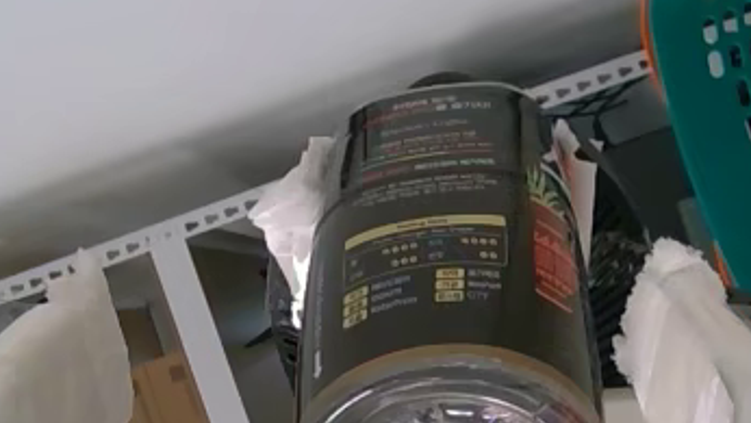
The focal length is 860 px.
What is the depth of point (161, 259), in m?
1.177
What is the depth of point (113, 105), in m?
0.973
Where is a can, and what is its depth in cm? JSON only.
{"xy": [448, 385], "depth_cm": 15.5}
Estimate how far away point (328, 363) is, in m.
0.164
